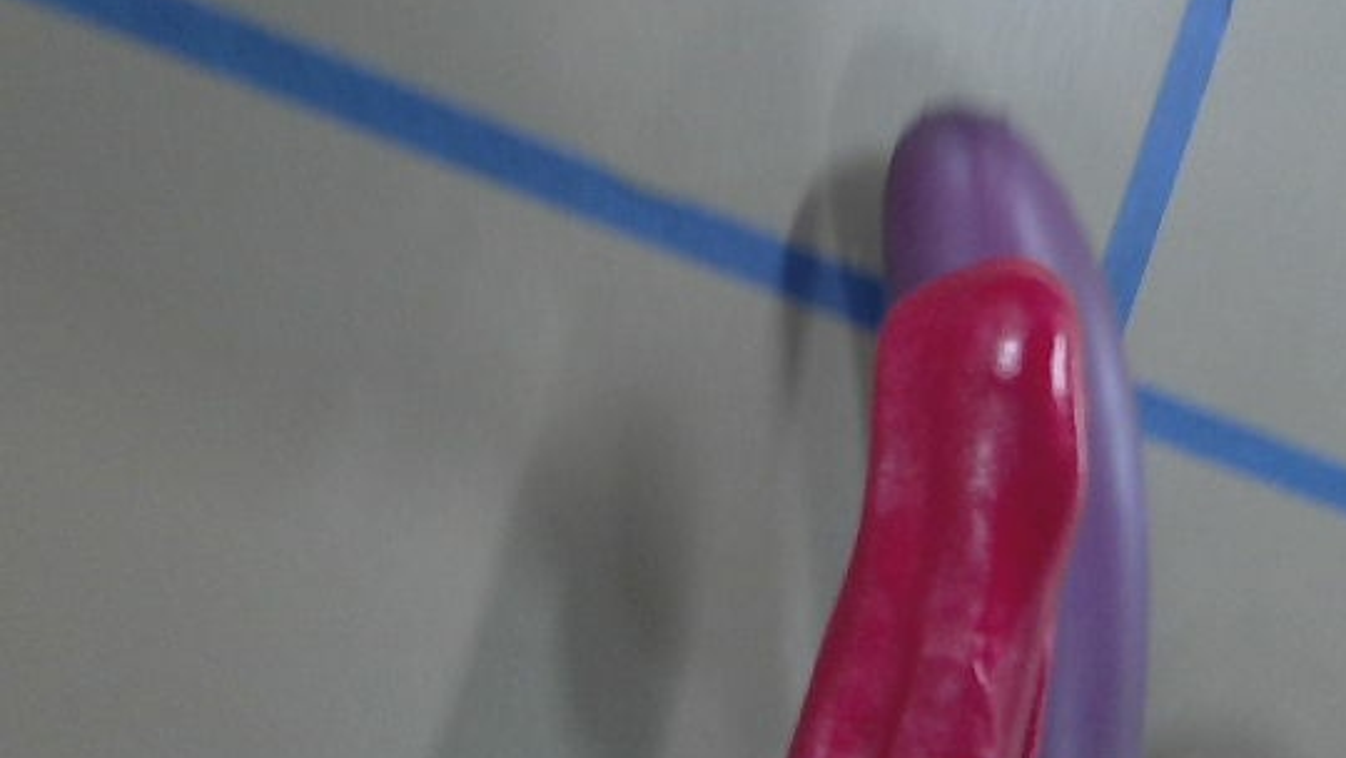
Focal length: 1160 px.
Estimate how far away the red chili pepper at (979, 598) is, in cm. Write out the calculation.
True size ≈ 2.4 cm
Opposite edges: (849, 576), (1055, 611)
Size in pixels = √((1055 - 849)² + (611 - 576)²) = 209 px
Depth = focal length · true size / size in pixels = 1160 · 2.4 / 209 = 13.3 cm
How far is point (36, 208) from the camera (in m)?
0.171
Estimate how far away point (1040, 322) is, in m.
0.137
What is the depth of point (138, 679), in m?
0.181
